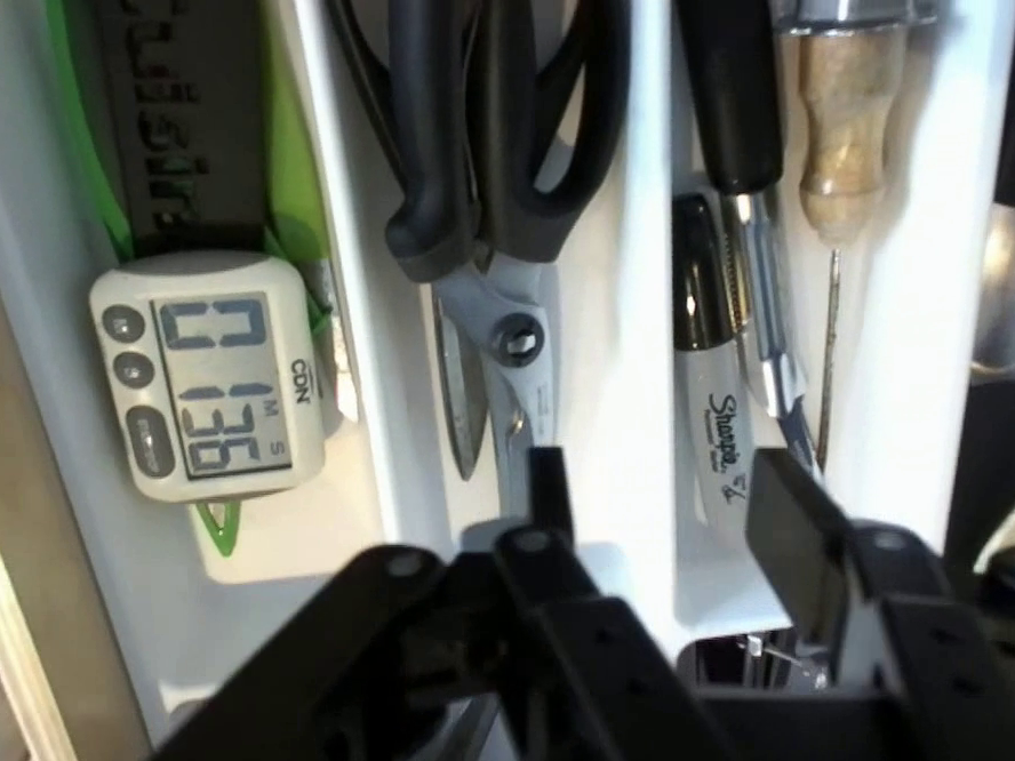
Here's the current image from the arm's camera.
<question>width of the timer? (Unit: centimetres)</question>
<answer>The real-world width of the timer is close to 6.2 cm.</answer>
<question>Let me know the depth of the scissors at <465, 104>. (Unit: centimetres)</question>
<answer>In this image, the depth of the scissors at <465, 104> is roughly 23.4 cm.</answer>
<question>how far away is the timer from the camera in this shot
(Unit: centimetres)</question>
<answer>The range from the camera to the timer is 25.6 cm.</answer>
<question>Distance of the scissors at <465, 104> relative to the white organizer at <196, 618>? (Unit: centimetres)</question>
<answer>Taking depth into account, the white organizer at <196, 618> and the scissors at <465, 104> are 21.2 cm apart.</answer>
